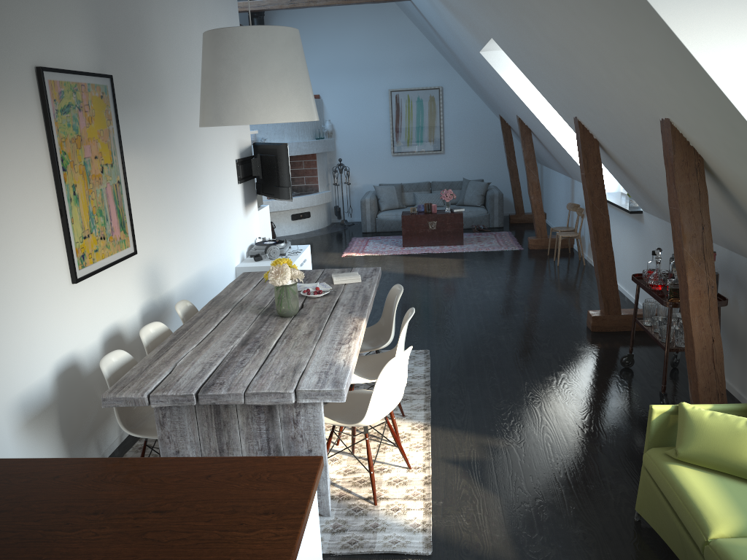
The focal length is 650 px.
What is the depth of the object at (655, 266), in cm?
437.6
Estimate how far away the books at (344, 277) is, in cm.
484.8
